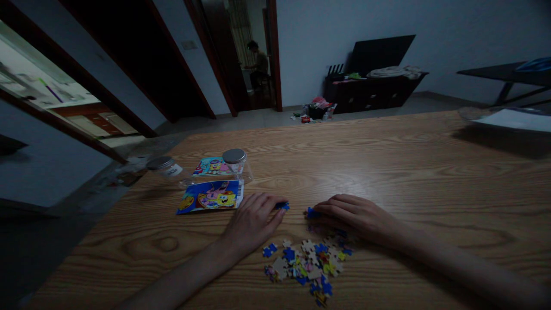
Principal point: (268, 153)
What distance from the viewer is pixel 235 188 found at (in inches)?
14.19

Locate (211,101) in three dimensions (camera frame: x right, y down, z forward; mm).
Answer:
(-938, -1133, 2184)

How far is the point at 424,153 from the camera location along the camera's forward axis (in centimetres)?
39.6

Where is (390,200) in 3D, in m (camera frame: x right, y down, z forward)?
(0.271, 0.135, 0.296)

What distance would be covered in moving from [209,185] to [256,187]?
0.131 metres

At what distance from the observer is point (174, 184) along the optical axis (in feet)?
1.301

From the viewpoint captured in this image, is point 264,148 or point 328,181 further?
point 264,148

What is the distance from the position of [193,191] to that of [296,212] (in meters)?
0.276

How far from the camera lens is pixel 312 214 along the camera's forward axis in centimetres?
27.6

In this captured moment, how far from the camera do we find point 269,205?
10.30 inches

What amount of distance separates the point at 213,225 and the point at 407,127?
0.772 meters

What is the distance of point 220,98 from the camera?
85.19 inches

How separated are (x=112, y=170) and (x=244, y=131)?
222.5cm

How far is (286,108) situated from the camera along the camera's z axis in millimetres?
2538

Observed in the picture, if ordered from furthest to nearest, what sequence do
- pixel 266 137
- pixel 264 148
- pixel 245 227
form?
pixel 266 137, pixel 264 148, pixel 245 227

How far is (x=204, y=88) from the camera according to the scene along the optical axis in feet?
6.699

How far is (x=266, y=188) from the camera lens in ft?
1.174

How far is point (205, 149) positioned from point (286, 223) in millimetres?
452

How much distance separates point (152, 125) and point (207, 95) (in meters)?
1.108

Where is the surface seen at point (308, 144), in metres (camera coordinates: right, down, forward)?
(0.148, -0.047, 0.491)

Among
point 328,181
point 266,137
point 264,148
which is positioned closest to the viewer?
point 328,181

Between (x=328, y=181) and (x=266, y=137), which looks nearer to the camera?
(x=328, y=181)
